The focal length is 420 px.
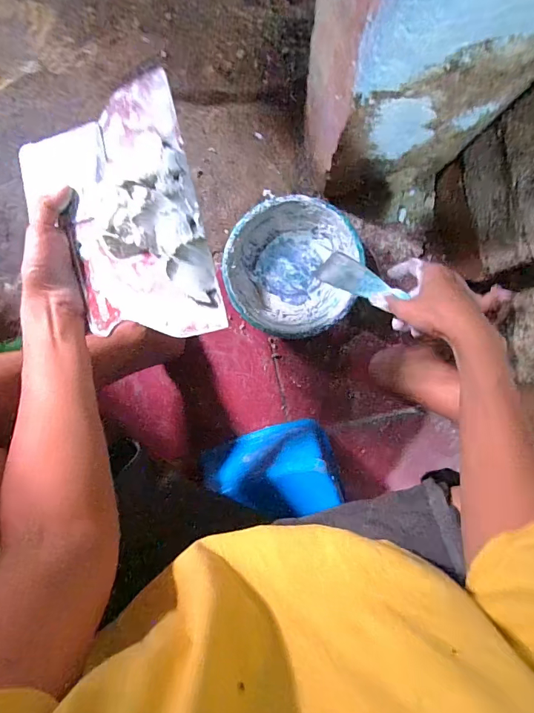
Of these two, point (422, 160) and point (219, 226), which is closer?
point (422, 160)

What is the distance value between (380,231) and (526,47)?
1.106ft

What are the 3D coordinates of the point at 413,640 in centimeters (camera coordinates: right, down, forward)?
(8.5, 16.6, 24.4)

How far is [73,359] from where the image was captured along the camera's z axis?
369 mm

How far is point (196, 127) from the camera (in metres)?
0.67

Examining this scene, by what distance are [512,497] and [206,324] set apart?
281 millimetres

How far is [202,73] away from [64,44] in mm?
231

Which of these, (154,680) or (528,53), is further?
(528,53)

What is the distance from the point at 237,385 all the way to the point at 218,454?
116mm

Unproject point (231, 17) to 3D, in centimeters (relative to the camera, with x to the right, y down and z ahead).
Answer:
(-5.9, -55.7, 68.7)

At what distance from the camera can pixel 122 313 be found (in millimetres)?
399

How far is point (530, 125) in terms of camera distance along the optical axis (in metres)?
0.42

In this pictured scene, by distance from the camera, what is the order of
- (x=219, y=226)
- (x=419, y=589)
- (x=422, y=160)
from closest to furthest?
(x=419, y=589), (x=422, y=160), (x=219, y=226)

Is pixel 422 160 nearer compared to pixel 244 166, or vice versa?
pixel 422 160

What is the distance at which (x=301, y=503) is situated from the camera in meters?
0.52

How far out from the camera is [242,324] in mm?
683

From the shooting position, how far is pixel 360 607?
27.7 cm

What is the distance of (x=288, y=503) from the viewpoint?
0.52m

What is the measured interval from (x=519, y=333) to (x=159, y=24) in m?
0.75

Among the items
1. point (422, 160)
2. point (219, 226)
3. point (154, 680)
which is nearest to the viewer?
point (154, 680)

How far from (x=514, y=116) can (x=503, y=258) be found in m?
0.16

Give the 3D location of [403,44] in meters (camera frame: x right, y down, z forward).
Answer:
(0.099, -0.226, 0.303)

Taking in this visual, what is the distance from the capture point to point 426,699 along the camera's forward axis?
21.4 cm
